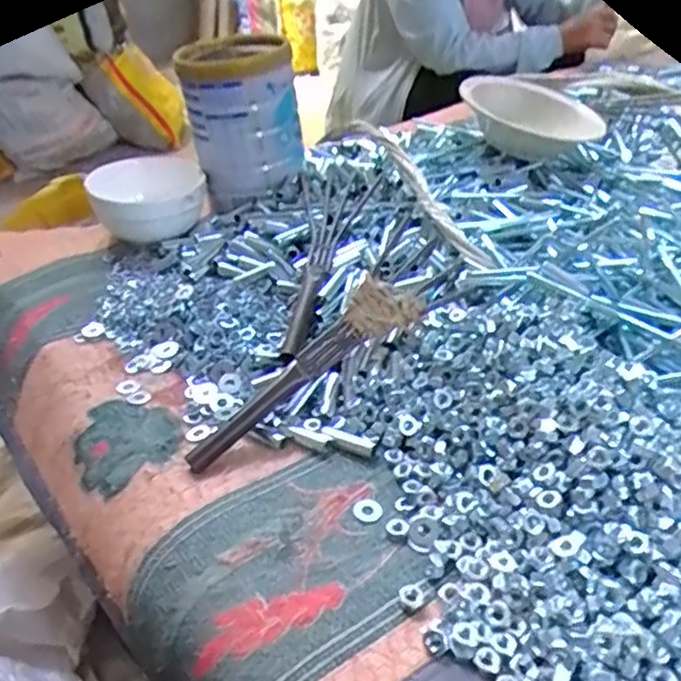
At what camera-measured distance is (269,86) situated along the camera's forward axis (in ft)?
2.300

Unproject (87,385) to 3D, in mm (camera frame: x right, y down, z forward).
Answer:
(-212, 38, 555)

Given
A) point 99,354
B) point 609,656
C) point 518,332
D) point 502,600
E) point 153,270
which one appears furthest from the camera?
point 153,270

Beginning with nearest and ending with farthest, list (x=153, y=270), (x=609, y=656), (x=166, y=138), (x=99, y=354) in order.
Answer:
(x=609, y=656)
(x=99, y=354)
(x=153, y=270)
(x=166, y=138)

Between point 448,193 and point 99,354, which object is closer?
point 99,354

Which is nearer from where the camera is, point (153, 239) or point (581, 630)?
point (581, 630)

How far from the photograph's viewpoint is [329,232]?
65.7 centimetres

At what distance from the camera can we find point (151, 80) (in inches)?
104.53

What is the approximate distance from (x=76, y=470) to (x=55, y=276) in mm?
253

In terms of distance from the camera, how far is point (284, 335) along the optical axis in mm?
572

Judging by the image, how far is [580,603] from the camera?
1.176 ft

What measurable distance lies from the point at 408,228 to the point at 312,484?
32.8 cm

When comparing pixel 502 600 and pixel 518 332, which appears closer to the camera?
pixel 502 600

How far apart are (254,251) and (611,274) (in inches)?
13.00

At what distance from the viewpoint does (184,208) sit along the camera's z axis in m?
0.725

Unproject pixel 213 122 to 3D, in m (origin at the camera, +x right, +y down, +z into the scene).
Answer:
(-0.138, -0.235, 0.715)

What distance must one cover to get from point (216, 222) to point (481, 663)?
1.774 feet

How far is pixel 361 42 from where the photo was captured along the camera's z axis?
1523 millimetres

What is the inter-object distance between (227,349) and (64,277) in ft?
0.744

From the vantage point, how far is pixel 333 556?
403 millimetres

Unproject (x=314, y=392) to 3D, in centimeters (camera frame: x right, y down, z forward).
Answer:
(-2.0, 4.0, 51.5)

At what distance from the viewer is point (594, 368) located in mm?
439

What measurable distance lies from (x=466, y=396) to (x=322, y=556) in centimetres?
14.9
